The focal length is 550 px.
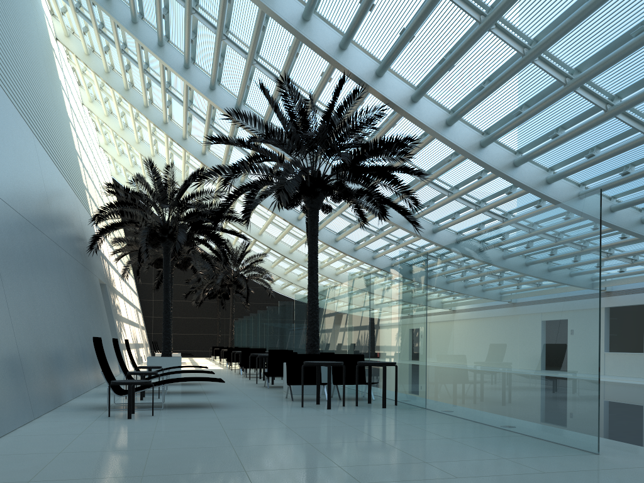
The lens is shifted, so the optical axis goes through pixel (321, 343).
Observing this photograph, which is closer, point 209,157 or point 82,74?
point 209,157

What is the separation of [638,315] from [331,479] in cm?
2351

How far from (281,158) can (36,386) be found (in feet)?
22.5

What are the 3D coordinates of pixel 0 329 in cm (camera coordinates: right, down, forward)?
(-403, -18, 686)

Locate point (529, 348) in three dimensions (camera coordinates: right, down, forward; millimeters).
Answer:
(2473, 62, 6524)

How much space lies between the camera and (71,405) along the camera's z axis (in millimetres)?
9246

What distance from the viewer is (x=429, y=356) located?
360 inches

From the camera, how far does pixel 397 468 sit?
4.76 m

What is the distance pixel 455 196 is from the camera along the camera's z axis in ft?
51.4

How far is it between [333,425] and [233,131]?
1486 cm

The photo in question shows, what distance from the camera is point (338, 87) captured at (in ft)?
36.5

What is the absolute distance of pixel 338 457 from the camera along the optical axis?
5188 mm

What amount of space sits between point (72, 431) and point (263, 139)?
21.5 feet

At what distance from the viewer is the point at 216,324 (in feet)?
136

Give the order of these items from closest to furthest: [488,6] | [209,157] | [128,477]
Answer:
[128,477]
[488,6]
[209,157]

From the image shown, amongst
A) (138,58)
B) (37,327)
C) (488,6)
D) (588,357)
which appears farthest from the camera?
(138,58)

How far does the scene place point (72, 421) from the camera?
7.35 metres

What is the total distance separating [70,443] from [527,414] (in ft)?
17.0

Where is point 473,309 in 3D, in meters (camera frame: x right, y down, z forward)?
(2.15, -0.48, 7.77)

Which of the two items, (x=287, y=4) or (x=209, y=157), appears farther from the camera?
(x=209, y=157)

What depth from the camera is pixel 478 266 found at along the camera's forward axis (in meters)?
7.67

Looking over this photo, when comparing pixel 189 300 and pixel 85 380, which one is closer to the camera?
pixel 85 380

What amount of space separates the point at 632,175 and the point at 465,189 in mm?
4331
